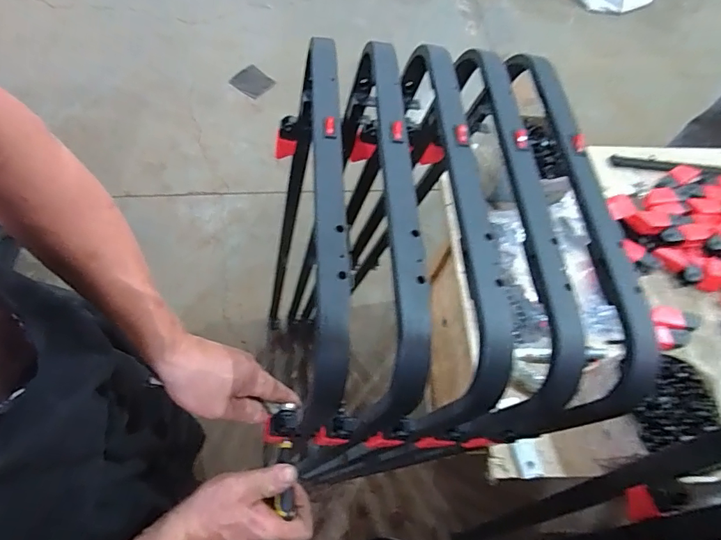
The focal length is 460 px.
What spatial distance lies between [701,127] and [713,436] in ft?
4.49

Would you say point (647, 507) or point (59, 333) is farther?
point (647, 507)

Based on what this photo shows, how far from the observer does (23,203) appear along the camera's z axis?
356mm

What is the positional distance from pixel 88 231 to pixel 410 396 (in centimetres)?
33.6

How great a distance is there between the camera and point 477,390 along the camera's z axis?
1.483 ft

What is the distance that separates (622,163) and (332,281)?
2.633ft

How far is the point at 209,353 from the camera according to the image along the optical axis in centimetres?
45.9

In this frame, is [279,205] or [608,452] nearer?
[608,452]

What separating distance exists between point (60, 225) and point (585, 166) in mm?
540

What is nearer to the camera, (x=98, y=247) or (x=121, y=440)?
(x=98, y=247)

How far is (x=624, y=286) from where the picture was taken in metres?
0.48

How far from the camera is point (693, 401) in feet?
2.21

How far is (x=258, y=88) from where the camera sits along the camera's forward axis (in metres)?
2.01

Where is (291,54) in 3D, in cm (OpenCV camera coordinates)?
(-32.2, -98.8, 207.3)

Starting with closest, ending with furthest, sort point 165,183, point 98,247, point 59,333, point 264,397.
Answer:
point 59,333 → point 98,247 → point 264,397 → point 165,183

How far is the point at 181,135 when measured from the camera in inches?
71.30

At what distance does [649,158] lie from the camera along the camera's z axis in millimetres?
988

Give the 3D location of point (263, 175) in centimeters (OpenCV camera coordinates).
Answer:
(-39.4, -37.8, 180.9)

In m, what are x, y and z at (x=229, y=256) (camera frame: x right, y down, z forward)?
(-0.478, -0.048, 1.627)

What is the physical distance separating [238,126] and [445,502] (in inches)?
64.15

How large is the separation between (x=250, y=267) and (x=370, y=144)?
3.137 feet

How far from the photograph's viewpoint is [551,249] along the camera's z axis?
482 millimetres

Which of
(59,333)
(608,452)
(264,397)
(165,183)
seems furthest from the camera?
(165,183)
